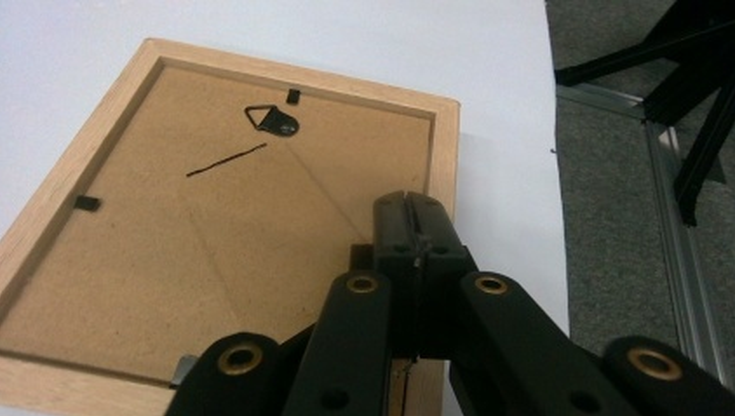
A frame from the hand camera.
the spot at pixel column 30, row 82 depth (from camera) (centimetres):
16
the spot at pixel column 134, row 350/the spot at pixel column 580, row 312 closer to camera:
spot at pixel column 134, row 350
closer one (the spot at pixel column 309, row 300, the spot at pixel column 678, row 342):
spot at pixel column 309, row 300
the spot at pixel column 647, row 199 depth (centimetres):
97
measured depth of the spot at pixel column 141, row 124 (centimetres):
13
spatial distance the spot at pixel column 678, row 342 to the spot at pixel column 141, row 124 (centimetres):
104
